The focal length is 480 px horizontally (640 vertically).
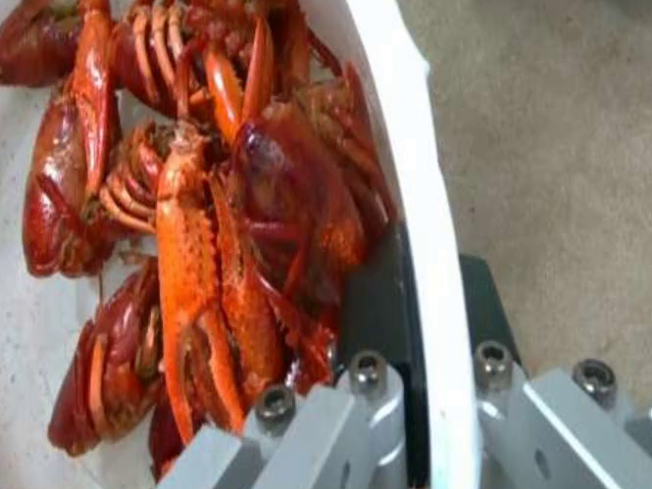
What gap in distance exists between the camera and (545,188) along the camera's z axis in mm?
670

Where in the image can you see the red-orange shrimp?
(201, 200)

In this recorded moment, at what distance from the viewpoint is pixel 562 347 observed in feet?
2.166

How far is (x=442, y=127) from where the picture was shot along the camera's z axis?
29.04 inches

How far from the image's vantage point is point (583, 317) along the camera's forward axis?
64.7 cm

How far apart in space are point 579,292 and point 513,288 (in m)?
0.091

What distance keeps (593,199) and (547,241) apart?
7.6 cm

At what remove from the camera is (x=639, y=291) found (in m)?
0.616

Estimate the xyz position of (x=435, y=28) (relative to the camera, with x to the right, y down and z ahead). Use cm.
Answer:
(17.7, -25.8, 74.2)

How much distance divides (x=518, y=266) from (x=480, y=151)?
14.1 centimetres

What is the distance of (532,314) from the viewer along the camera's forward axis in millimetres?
678

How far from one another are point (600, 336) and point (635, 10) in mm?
346

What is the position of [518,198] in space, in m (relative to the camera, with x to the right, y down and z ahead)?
(0.286, -0.051, 0.686)

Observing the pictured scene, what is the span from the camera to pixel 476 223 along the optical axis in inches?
28.11

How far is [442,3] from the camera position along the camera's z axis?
737mm
